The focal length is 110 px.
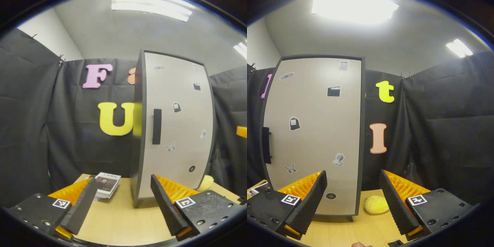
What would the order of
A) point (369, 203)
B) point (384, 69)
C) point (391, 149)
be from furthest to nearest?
point (384, 69) > point (391, 149) > point (369, 203)

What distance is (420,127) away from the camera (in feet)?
2.600

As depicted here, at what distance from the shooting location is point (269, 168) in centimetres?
24.6

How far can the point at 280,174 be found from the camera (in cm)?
26.1

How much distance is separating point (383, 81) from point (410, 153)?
36.45 inches

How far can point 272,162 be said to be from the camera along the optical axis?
0.256m

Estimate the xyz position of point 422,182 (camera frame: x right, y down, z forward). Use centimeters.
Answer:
(40.8, 48.0, 63.2)

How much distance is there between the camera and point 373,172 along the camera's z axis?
101.2 centimetres

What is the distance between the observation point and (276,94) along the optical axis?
0.281 m

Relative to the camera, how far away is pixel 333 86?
0.360 metres

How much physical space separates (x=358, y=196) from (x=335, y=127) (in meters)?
0.342

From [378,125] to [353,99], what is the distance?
74.3cm

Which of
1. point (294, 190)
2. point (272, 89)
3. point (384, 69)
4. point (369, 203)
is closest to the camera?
point (294, 190)

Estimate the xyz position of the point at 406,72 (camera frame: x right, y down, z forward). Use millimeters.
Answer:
(515, -783, 1273)

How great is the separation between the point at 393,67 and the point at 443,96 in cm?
98.3

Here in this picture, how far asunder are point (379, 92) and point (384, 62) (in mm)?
629

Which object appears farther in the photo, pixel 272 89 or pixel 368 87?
pixel 368 87

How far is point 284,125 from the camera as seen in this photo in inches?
11.44

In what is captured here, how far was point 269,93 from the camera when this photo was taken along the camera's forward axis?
26.8cm

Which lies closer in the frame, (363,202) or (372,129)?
(363,202)

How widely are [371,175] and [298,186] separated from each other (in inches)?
42.05

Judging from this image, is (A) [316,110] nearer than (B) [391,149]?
Yes

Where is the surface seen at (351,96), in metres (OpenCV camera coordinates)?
(-0.067, -0.111, 0.379)
